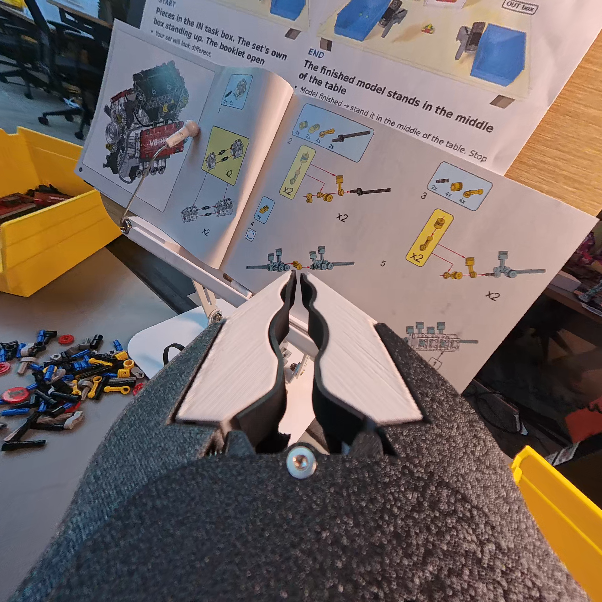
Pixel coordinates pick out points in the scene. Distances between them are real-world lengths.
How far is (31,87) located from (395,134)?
17.275ft

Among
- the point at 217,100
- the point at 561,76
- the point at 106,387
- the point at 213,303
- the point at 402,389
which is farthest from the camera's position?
the point at 213,303

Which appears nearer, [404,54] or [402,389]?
[402,389]

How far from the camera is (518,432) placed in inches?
51.32

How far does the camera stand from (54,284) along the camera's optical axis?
1.096ft

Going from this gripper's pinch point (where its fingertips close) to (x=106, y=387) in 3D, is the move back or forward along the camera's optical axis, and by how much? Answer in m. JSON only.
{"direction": "forward", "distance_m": 0.101}

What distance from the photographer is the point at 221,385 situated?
0.237 feet

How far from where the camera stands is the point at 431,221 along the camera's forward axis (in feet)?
0.476

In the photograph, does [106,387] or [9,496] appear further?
[106,387]

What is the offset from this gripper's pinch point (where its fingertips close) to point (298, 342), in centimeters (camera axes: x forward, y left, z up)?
(1.1, 0.2, -4.2)

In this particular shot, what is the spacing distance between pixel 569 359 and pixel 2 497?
2.811 meters

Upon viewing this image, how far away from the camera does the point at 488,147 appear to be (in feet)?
0.445

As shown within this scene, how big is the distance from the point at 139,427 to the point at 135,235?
0.179 meters

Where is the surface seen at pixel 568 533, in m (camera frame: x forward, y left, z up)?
(0.216, -0.228, -0.198)

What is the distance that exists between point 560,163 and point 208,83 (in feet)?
0.739

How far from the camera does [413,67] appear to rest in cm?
14.3

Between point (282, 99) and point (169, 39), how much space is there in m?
0.117

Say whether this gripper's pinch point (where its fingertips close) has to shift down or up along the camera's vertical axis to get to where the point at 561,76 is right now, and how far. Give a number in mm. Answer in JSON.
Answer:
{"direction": "up", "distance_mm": 96}

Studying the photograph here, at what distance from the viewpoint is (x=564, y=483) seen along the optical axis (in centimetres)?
21.5

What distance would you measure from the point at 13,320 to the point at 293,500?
0.398 m

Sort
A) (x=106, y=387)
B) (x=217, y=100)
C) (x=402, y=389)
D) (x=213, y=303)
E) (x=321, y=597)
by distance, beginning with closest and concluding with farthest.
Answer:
(x=321, y=597) < (x=402, y=389) < (x=217, y=100) < (x=106, y=387) < (x=213, y=303)

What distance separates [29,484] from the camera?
19.1 cm

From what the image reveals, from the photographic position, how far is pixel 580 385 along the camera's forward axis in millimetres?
1730

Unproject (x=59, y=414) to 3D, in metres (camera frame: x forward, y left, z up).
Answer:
(0.224, 0.214, -0.100)

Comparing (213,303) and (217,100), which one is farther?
(213,303)

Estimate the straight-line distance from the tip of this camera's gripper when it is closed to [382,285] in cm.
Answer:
5.1

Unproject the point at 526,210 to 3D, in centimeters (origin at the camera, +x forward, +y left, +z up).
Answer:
(13.4, -12.0, 4.8)
